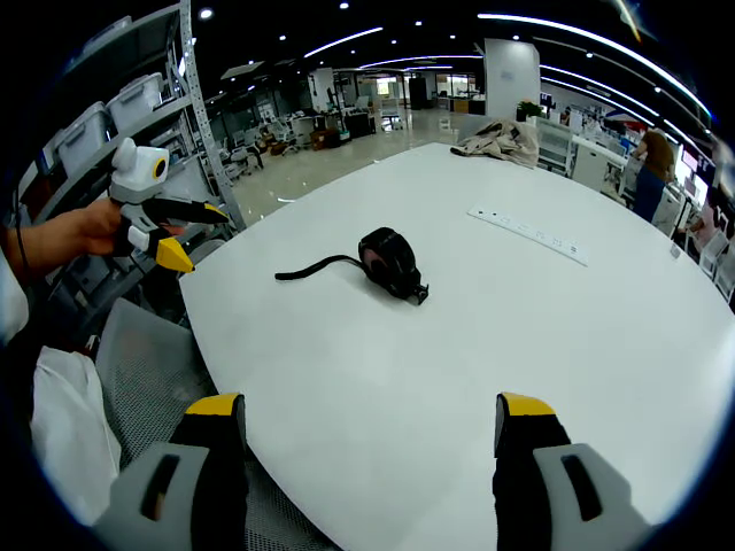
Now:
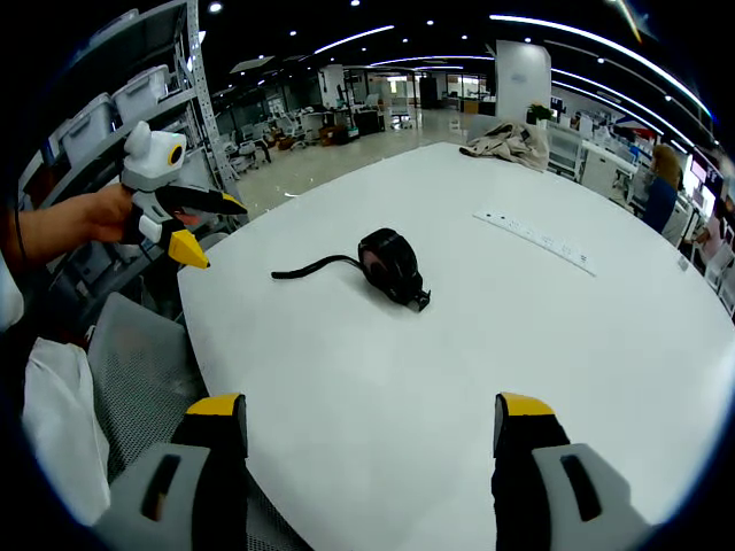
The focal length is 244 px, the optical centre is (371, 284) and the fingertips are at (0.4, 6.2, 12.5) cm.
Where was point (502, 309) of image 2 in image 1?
[498, 301]
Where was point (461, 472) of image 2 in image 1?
[461, 471]
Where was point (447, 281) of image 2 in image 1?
[446, 279]
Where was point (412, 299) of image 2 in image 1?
[412, 293]
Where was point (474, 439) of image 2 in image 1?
[476, 437]
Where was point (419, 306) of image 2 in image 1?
[418, 300]
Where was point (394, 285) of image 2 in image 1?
[394, 281]
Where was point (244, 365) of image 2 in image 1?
[245, 366]
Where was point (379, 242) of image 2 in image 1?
[379, 241]
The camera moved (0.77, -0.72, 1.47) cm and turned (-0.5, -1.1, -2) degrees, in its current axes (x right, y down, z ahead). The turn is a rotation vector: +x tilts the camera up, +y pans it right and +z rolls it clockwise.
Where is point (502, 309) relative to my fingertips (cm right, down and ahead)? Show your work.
Same point in image 1: (498, 301)
Lens distortion: too large to triangulate
Depth ≈ 30.5 cm
Right of the camera ≈ 18.3 cm
Down from the camera ≈ 3.5 cm
From the fingertips = (right, down, depth) − fingertips = (18.3, 3.5, 30.5) − (0.4, 6.2, 12.5) = (17.9, -2.7, 18.0) cm
Between the fingers? no
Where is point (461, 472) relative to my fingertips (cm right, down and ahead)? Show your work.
Same point in image 1: (461, 471)
Lens distortion: too large to triangulate
Depth ≈ 17.3 cm
Right of the camera ≈ 8.7 cm
Down from the camera ≈ 18.4 cm
From the fingertips = (right, down, depth) − fingertips = (8.7, 18.4, 17.3) − (0.4, 6.2, 12.5) = (8.3, 12.2, 4.8) cm
Between the fingers? no
